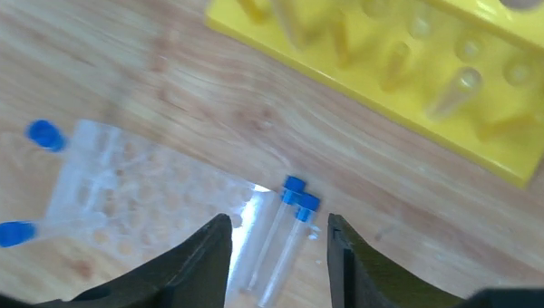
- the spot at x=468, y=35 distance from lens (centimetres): 23.1
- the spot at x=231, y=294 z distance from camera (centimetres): 26.4
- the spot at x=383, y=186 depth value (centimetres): 24.8
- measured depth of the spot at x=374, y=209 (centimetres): 24.8
